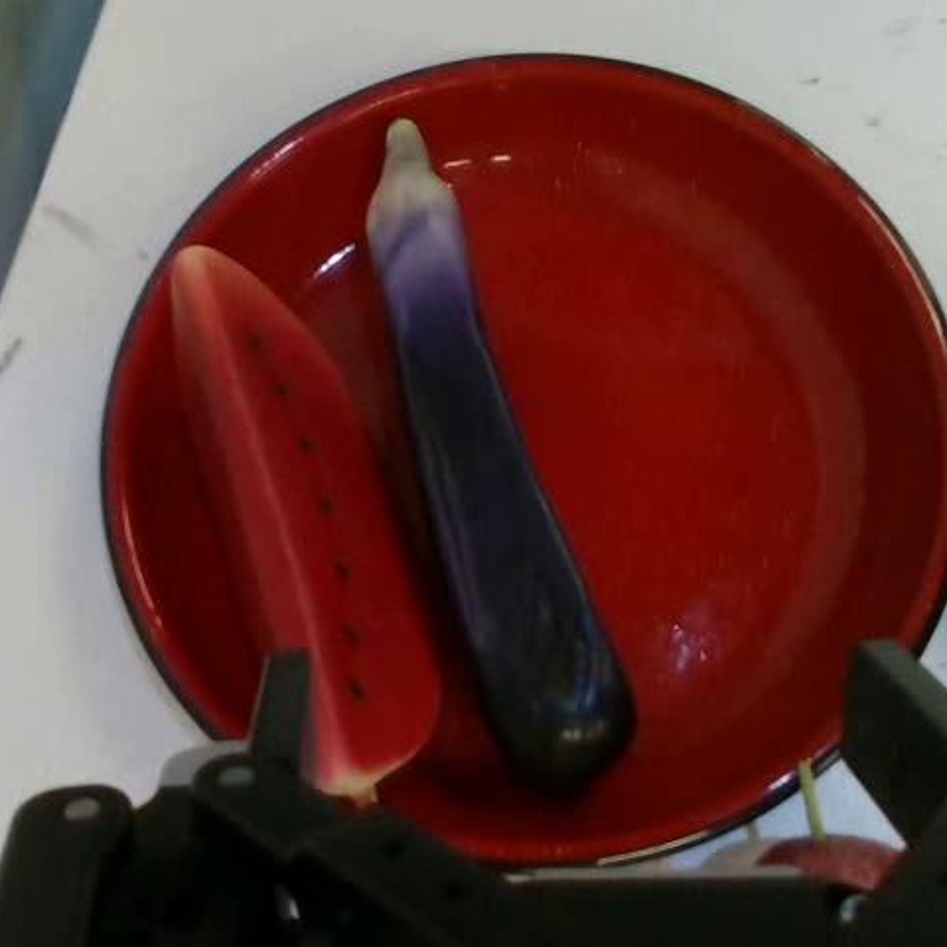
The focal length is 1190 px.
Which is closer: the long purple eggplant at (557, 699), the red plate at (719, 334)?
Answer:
The long purple eggplant.
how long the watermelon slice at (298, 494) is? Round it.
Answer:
Approx. 15 cm.
